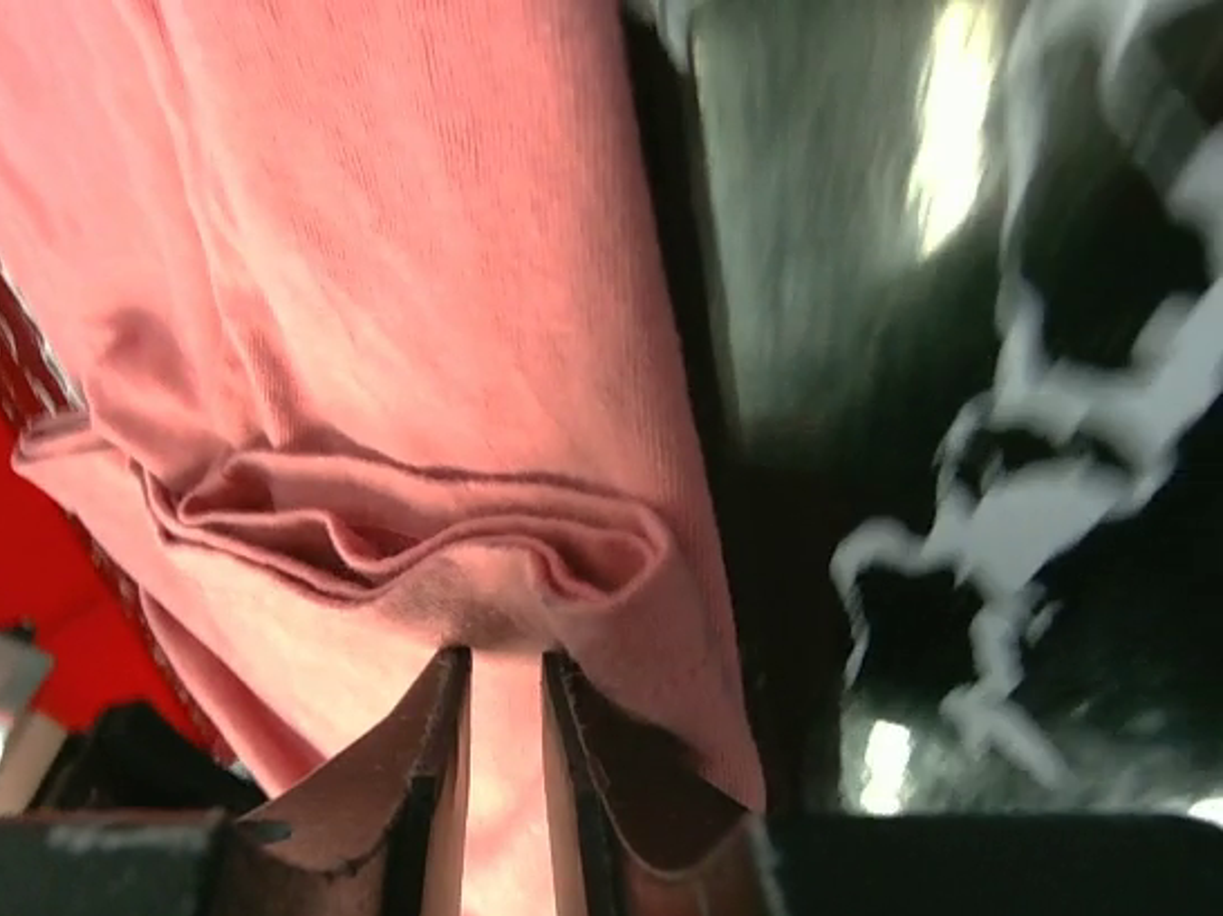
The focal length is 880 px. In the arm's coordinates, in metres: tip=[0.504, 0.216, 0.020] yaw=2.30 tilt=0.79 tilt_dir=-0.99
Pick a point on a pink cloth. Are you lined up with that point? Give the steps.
Pink cloth: at (330, 247)
Spot straight below the gripper: (504, 661)
Offset right in the picture ≈ -0.033 m
Offset up in the picture ≈ 0.063 m
Picture right, in the arm's axes = (cos(yaw), sin(yaw)) = (cos(2.30), sin(2.30)) = (-0.666, 0.746)
Picture up, in the arm's axes = (-sin(yaw), cos(yaw)) = (-0.746, -0.666)
Move = offset right · picture right + offset up · picture up = -0.033 · (-0.666, 0.746) + 0.063 · (-0.746, -0.666) = (-0.025, -0.067) m
Goal = tip + move = (0.504, 0.216) + (-0.025, -0.067) = (0.479, 0.149) m
Distance to move = √((-0.025)² + (-0.067)²) = 0.072 m
Lined up (within 0.02 m)? 0.072 ≥ 0.02, so no
